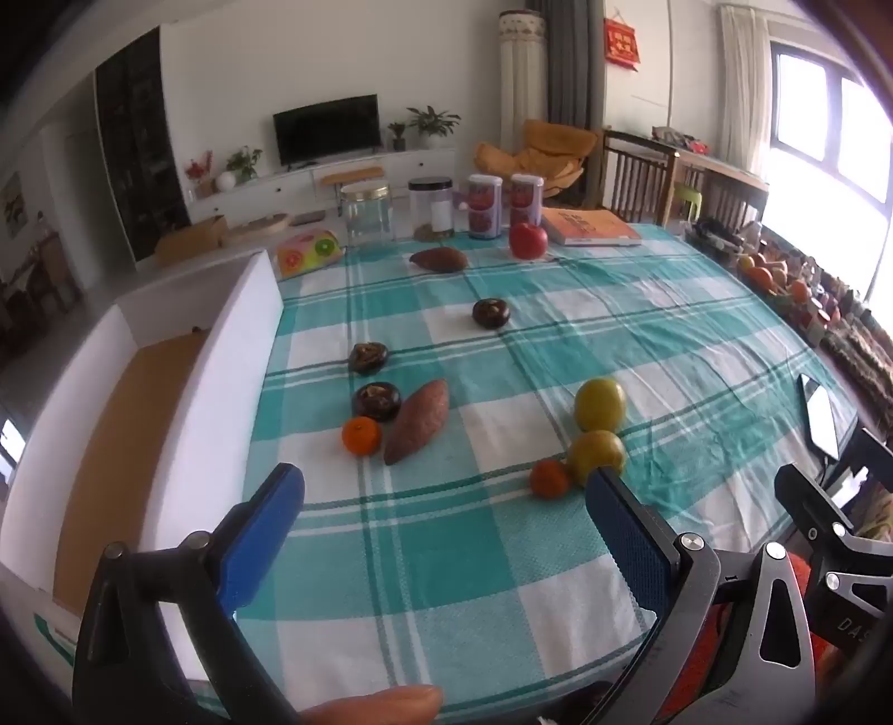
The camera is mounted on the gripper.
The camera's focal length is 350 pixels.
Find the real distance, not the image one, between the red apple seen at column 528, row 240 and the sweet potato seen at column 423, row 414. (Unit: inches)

Looks like 15.1 inches.

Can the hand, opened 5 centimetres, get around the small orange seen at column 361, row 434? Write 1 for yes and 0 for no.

1

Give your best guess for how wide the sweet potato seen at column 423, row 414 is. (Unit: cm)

Probably around 3.5 centimetres.

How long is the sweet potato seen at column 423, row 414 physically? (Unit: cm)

Probably 8.4 centimetres.

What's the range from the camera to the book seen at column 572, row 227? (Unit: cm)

It's 61.2 centimetres away.

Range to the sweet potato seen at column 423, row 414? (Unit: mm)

Roughly 281 millimetres from the viewpoint.

